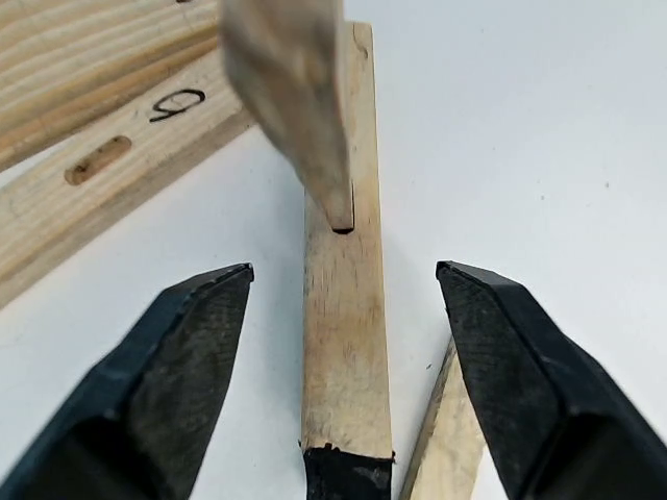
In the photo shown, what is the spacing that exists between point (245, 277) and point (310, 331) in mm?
31

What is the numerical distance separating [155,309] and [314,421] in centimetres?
6.0

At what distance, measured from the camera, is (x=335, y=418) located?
9.9 cm

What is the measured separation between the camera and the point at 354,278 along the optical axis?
0.114 meters

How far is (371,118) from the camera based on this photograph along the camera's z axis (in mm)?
153

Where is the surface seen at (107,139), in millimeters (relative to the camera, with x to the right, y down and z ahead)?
(-114, -60, 156)

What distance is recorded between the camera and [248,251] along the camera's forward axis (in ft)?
0.524

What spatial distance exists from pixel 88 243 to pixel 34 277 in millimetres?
26

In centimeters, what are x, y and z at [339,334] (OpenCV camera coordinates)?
(0.0, 2.5, 10.7)

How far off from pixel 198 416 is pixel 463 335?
0.068 metres

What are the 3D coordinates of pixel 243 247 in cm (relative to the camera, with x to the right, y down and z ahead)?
(-4.9, -0.7, 16.0)

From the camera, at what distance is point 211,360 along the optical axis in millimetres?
73

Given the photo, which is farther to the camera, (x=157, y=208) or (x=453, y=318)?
(x=157, y=208)

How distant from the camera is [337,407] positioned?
0.100 meters

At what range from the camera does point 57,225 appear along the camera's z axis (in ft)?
0.467

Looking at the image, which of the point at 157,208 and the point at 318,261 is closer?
the point at 318,261

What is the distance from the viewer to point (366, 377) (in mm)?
102

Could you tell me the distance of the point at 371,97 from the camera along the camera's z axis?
16.0 centimetres

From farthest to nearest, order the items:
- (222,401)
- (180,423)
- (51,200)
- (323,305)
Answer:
(51,200) → (323,305) → (222,401) → (180,423)

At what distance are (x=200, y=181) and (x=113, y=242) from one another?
52 mm

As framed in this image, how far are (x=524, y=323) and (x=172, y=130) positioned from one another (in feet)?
0.568

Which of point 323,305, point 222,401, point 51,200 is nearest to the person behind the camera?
point 222,401
